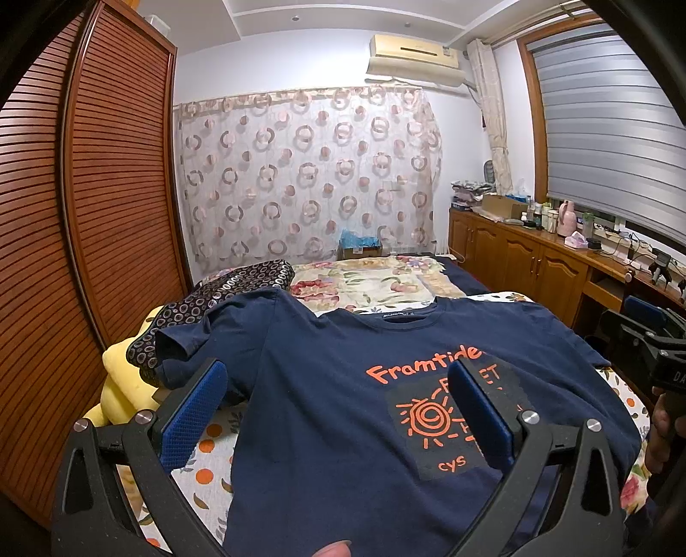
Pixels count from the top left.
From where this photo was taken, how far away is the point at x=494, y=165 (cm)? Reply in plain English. Along the camera's viewing axis, the point at x=494, y=165 is 169.1cm out.
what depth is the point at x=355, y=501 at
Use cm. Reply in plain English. From the viewpoint of this photo, the point at x=355, y=501 is 16.7cm away.
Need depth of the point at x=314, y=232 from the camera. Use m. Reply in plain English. The point at x=314, y=232 is at a depth of 2.069m.
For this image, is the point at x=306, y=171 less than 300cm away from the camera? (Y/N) Y.
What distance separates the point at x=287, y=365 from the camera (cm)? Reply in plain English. The range from the camera to the point at x=287, y=365 is 29.2cm.
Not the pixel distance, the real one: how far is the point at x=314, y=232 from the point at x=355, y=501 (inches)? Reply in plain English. The direct distance between the point at x=314, y=232 and the point at x=355, y=501 works out to 79.1in.
